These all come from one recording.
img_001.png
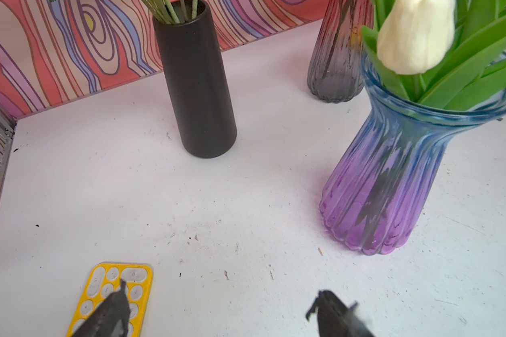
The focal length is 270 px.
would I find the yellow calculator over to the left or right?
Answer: left
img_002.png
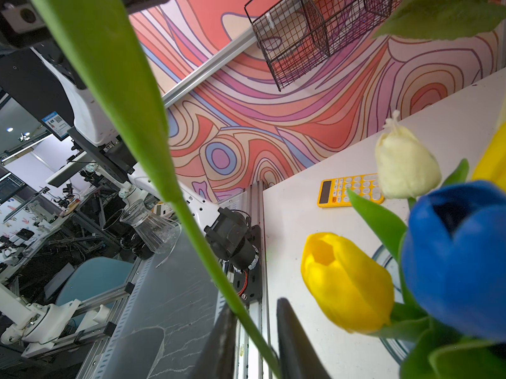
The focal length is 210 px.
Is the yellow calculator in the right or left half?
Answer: right
